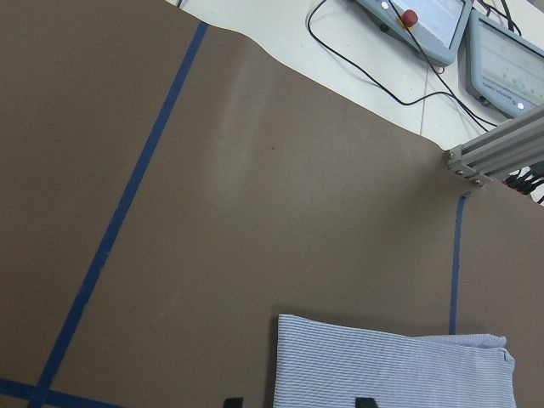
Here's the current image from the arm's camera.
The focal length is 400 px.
Q: So which is further, the surface at (x=455, y=232) or the surface at (x=374, y=52)?
[A] the surface at (x=374, y=52)
[B] the surface at (x=455, y=232)
A: [A]
Q: is the surface at (x=121, y=174) closer than 66 centimeters to the camera
[A] No
[B] Yes
A: [B]
Q: Note to self: check how much farther the surface at (x=498, y=169) is from the camera than the surface at (x=350, y=242).
[A] 1.0 centimeters
[B] 7.0 centimeters
[C] 3.7 centimeters
[D] 1.9 centimeters
A: [B]
